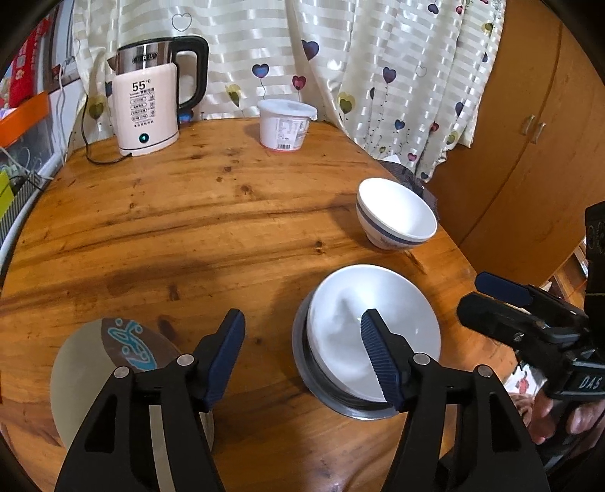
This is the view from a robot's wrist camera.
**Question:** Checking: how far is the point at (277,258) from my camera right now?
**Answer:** 0.256 m

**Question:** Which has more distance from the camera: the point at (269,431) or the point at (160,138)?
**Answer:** the point at (160,138)

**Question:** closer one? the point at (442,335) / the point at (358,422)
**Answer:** the point at (358,422)

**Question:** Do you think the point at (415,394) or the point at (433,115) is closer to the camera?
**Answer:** the point at (415,394)

